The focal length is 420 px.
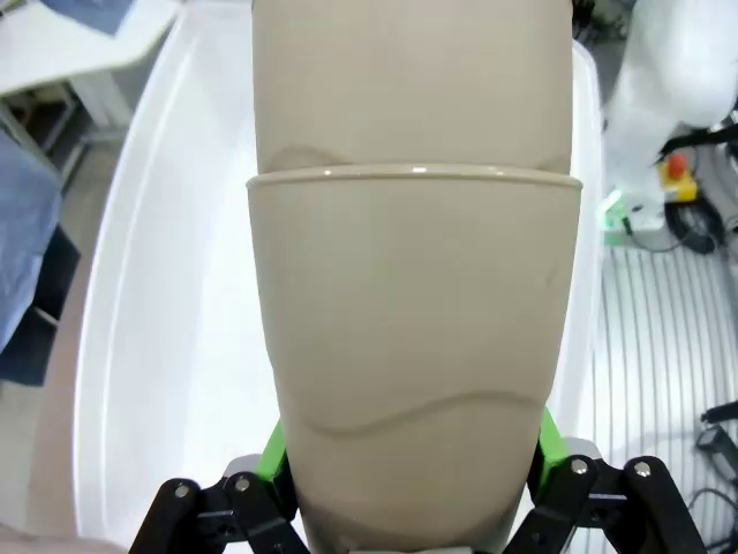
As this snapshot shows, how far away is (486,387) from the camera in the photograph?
0.241 ft

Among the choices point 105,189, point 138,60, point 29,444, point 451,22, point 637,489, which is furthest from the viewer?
point 105,189

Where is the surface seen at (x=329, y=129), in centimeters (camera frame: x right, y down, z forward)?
(-0.6, -2.4, 6.2)

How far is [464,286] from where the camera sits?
66mm

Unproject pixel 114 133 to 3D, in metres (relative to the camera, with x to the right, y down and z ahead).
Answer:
(-1.267, -0.754, 1.714)

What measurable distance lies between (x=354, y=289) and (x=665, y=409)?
69.0 centimetres

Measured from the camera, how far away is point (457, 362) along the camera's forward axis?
0.070 metres

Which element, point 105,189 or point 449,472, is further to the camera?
point 105,189

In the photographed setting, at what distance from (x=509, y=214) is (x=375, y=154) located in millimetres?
23

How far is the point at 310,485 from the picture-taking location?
9.2 cm

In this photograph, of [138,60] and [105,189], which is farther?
[105,189]

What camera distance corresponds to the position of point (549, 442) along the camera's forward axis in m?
0.104

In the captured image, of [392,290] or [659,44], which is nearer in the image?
[392,290]

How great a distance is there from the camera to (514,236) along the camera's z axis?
0.064 m

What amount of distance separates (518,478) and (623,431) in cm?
57.3

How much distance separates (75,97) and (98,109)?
0.425m

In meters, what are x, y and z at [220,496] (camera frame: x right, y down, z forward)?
(-0.038, 0.053, 0.092)

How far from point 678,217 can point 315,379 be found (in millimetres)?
869

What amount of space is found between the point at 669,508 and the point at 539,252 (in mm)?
68

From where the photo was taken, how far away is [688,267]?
63.7cm

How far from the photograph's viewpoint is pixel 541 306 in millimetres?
72

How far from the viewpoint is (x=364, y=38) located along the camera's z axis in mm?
56

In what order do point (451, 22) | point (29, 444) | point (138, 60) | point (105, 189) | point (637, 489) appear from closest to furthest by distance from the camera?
point (451, 22) < point (637, 489) < point (138, 60) < point (29, 444) < point (105, 189)
